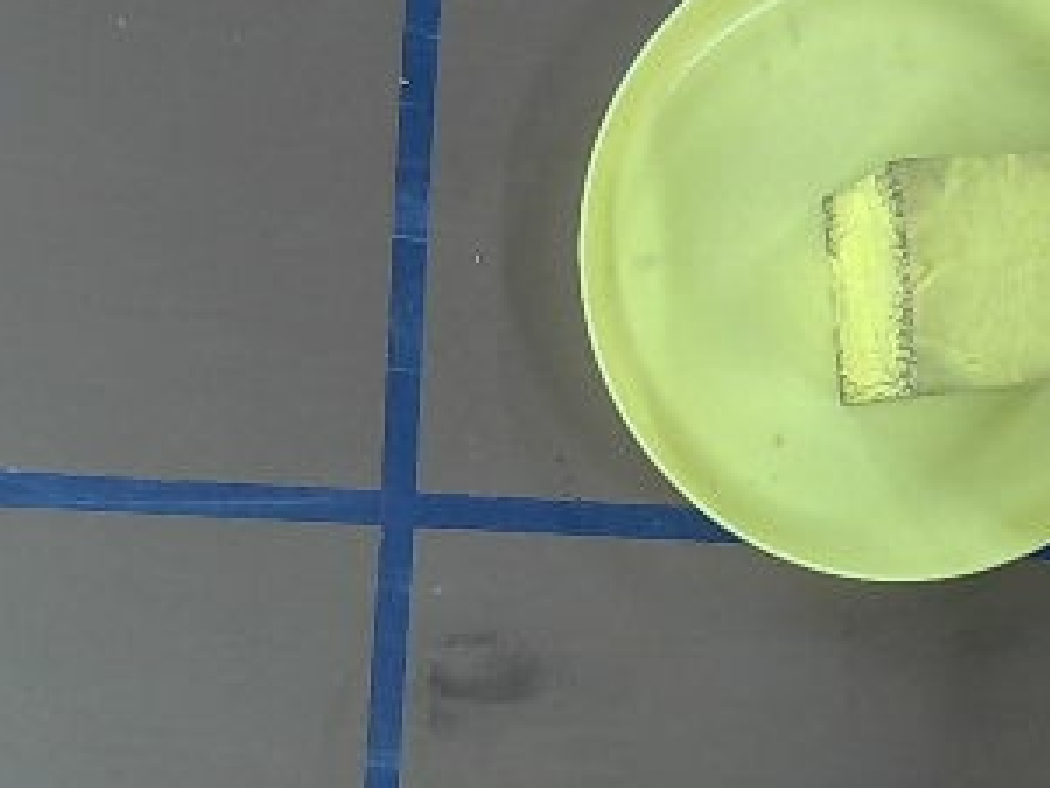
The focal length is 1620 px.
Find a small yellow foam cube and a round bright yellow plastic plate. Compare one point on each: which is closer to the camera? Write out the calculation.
Small yellow foam cube: pixel (992, 278), depth ≈ 40.9 cm
Round bright yellow plastic plate: pixel (722, 358), depth ≈ 46.5 cm
Depths: 40.9 < 46.5
Answer: small yellow foam cube
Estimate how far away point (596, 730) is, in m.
0.47
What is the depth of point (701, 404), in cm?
46.5
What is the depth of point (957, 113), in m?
0.47
